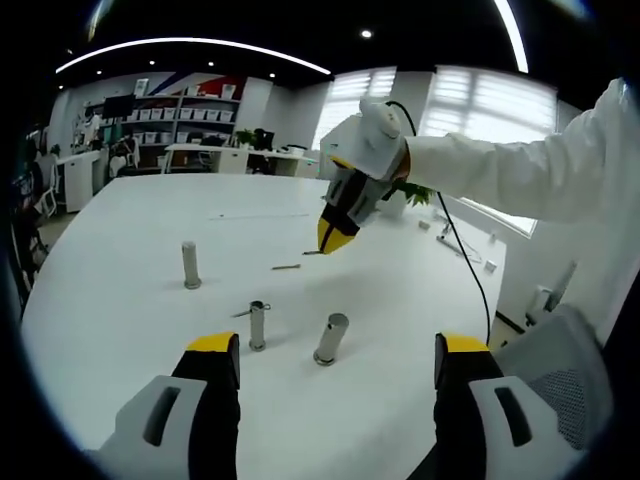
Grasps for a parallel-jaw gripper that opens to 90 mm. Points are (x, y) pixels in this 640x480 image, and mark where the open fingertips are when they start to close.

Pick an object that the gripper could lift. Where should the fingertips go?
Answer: [[312, 332], [350, 347]]

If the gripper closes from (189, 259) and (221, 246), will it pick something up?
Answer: No

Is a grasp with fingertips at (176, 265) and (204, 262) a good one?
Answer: Yes

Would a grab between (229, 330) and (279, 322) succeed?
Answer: Yes

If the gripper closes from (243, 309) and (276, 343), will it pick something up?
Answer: Yes

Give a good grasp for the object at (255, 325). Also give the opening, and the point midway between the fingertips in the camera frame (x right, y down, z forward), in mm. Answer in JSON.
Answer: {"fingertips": [[230, 343], [277, 311]], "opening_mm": 67, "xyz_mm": [-78, 82, 189]}

